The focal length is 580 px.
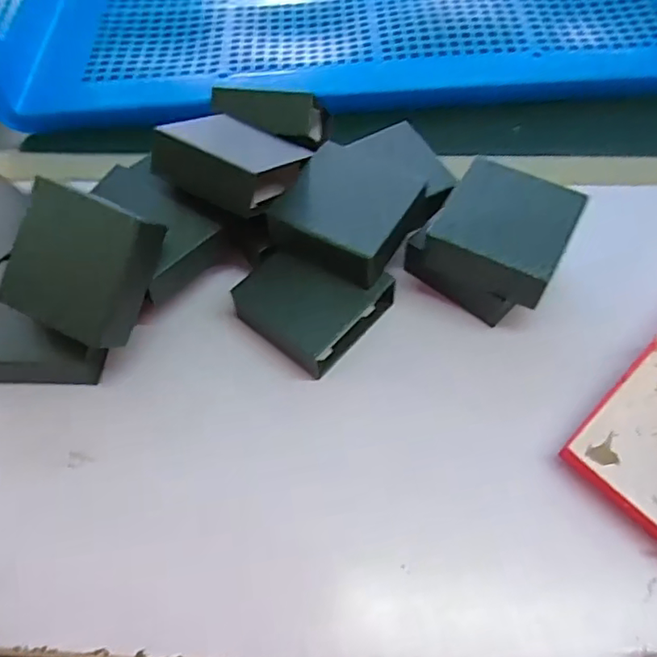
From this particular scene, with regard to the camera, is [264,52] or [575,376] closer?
[575,376]

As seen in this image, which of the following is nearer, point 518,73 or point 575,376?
point 575,376

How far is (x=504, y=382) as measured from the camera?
426mm

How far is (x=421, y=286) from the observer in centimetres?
47.5

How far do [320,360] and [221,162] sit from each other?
0.530 ft

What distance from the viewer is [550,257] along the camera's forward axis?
1.322ft

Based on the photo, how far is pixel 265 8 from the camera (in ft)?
2.249

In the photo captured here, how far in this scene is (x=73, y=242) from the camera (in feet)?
1.252

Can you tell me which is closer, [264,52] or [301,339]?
[301,339]

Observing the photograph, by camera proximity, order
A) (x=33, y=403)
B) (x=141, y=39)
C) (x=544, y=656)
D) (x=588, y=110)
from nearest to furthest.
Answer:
(x=544, y=656) → (x=33, y=403) → (x=588, y=110) → (x=141, y=39)

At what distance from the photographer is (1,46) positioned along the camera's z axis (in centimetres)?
58.3

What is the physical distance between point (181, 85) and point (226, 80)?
49 millimetres

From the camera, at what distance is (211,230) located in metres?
0.440

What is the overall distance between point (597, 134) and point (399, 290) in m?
0.296

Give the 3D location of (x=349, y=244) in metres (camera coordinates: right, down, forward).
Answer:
(0.015, -0.061, 0.413)

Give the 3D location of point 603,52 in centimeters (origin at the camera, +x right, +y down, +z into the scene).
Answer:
(28.4, -28.6, 59.6)

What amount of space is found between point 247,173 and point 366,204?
0.090 m

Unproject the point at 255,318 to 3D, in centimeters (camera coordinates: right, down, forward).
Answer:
(-5.6, -0.8, 44.3)

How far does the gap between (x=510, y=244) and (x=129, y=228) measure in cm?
25.8

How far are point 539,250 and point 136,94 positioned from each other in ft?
1.480

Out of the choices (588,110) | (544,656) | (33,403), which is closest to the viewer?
(544,656)

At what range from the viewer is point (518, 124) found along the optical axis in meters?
0.599

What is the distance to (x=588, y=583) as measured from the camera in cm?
36.1
